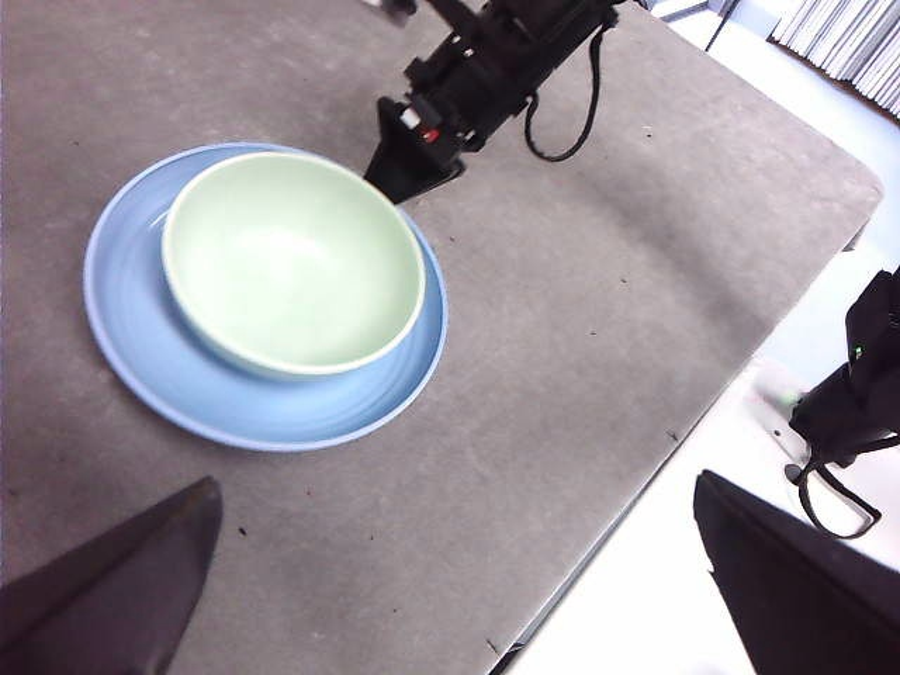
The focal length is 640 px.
Prompt: Is the green bowl at x=296, y=267 narrow enough for fingers limited to a 70 mm opening?
Response: nope

Prompt: On the screen, which way vertically is the green bowl at x=296, y=267 from the blue plate at x=232, y=407? Up or down?
Response: up

